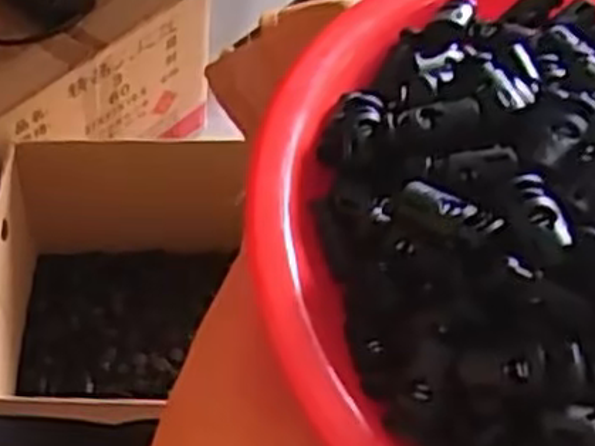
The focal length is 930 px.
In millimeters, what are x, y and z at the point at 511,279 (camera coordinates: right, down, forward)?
(53, 14, 266)

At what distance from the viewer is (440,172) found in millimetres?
293

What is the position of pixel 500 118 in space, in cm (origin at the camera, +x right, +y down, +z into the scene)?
(5.9, -3.2, 30.1)

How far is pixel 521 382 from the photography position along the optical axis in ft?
0.85

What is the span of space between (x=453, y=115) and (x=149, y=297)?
0.54m

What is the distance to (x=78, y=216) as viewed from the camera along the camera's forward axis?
0.83 m

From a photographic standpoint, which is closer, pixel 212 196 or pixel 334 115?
pixel 334 115

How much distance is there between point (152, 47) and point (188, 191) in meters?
0.14

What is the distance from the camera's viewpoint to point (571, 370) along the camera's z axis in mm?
257

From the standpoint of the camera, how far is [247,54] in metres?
0.46

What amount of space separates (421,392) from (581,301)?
0.05 meters

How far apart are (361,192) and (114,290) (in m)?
0.55

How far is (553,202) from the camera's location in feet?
0.91

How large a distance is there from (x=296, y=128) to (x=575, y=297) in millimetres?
99

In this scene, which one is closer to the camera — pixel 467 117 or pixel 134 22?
pixel 467 117

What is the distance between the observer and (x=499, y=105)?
30.5 centimetres

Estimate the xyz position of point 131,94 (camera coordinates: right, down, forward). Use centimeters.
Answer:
(-15.2, -11.9, 84.7)

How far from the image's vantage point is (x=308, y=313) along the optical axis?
0.28 metres

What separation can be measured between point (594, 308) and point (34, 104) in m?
0.56

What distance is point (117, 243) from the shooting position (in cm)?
86.1

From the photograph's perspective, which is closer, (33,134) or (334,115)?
(334,115)
